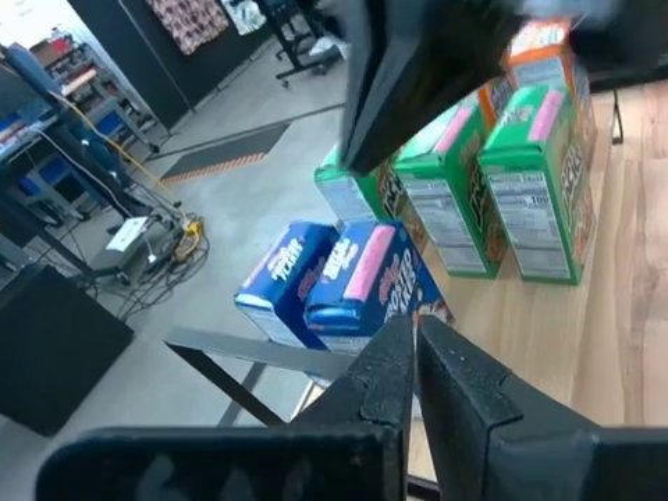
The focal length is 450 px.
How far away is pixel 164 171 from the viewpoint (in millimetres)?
4533

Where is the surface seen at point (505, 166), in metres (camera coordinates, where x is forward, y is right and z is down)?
(0.268, 0.105, -0.052)

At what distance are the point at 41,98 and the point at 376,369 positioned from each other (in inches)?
138.23

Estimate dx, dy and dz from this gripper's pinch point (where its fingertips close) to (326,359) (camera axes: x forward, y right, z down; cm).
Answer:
(8.9, -2.3, 2.8)

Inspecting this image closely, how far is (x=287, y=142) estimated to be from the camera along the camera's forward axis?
3497mm

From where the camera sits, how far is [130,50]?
499.3 centimetres

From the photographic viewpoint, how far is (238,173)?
11.611 ft

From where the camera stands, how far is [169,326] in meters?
2.435

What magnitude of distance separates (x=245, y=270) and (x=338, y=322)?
2279mm

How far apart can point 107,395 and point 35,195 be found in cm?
229.0

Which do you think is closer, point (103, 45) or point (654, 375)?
point (654, 375)

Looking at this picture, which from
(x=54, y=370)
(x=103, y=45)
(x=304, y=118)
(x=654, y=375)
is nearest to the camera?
(x=654, y=375)

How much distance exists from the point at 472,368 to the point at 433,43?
149 mm

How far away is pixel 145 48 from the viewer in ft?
16.757

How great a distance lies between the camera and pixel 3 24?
448.1 cm

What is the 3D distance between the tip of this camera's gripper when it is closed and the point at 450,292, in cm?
27.6

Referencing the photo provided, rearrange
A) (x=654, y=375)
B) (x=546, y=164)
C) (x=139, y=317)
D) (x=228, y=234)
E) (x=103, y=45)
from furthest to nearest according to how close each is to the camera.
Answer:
(x=103, y=45)
(x=228, y=234)
(x=139, y=317)
(x=654, y=375)
(x=546, y=164)

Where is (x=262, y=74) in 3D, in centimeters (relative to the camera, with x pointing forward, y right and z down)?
(537.1, -82.8, -206.1)

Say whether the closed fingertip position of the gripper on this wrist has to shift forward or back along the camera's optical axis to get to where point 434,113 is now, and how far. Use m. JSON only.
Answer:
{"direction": "forward", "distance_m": 0.093}

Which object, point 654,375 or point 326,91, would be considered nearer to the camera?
point 654,375

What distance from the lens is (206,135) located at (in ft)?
15.361

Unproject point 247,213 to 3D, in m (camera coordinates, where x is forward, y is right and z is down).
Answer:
(2.966, -0.553, -0.237)

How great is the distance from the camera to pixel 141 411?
6.667 ft

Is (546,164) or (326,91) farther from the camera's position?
(326,91)

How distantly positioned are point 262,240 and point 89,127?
4.794 ft

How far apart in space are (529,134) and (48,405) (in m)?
2.498

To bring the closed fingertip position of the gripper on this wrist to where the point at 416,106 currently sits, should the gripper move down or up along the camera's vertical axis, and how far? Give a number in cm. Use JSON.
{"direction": "up", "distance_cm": 8.3}
